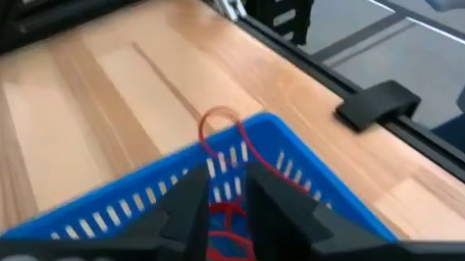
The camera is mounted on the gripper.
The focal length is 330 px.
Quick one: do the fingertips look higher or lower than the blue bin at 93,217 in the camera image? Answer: The fingertips are higher in the camera image.
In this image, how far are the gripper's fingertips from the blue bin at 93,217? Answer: Around 3.5 inches to the blue bin at 93,217.
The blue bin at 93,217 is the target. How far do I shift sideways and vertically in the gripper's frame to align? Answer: Move the gripper 2.5 inches to the left and 1.8 inches down.
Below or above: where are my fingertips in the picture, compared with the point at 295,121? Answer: The fingertips appear below the point at 295,121 in the picture.
